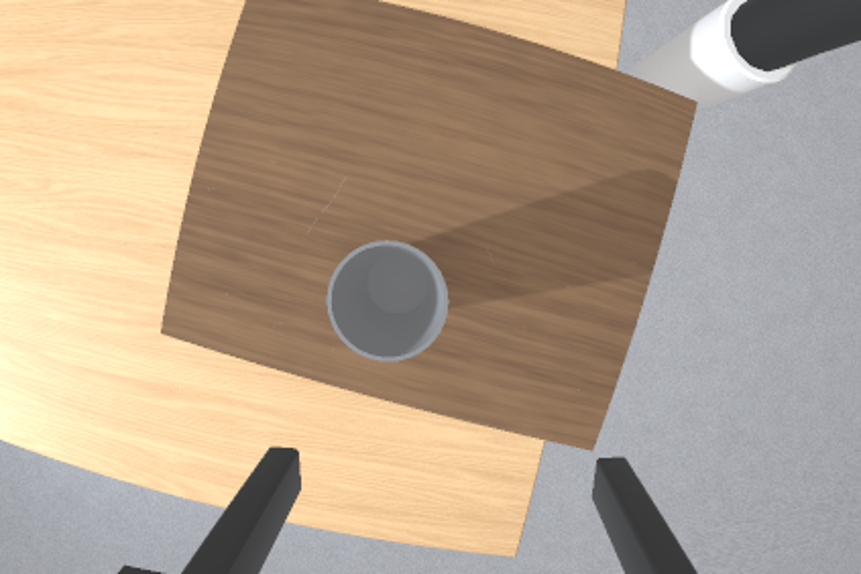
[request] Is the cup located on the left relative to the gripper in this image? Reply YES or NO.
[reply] YES
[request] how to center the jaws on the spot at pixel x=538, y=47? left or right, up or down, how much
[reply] right 73 millimeters, up 213 millimeters
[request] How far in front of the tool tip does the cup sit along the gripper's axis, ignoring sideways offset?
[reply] 326 millimeters
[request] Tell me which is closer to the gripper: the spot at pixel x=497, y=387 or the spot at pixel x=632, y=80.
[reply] the spot at pixel x=497, y=387
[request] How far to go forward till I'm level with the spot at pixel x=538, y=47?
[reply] 340 millimeters
